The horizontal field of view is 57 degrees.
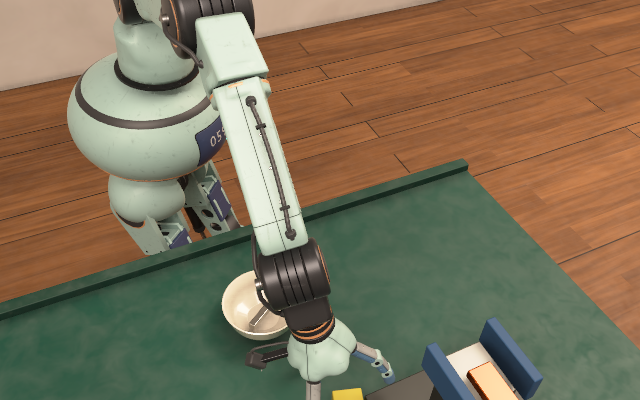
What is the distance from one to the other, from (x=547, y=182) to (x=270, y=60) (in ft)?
4.990

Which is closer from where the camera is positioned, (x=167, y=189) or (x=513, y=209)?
(x=167, y=189)

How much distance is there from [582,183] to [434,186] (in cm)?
148.9

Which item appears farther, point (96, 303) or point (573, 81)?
point (573, 81)

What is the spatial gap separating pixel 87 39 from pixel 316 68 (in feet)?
3.716

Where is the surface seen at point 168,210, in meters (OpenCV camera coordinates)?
(-0.341, 0.024, 1.315)

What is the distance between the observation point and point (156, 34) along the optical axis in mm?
1074

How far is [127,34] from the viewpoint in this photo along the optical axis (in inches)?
42.06

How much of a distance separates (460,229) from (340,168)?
53.51 inches

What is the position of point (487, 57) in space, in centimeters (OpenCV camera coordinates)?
(90.5, -77.0, 316.0)

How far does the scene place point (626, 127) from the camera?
2.740 meters

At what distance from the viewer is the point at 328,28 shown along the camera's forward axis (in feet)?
10.974

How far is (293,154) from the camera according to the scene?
254.0 cm

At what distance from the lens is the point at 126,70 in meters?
1.109

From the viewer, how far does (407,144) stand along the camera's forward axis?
260.9 cm

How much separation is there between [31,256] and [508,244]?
1707 millimetres

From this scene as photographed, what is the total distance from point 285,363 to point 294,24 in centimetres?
266.7

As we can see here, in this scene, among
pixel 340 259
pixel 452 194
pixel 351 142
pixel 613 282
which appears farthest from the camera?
pixel 351 142

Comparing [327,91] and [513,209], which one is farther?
[327,91]

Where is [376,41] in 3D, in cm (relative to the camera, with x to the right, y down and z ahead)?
(31.4, -88.2, 325.3)

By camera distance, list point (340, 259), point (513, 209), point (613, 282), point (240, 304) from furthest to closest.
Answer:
point (513, 209) → point (613, 282) → point (340, 259) → point (240, 304)

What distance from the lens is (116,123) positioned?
1116mm

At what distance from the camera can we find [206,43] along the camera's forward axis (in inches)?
26.70
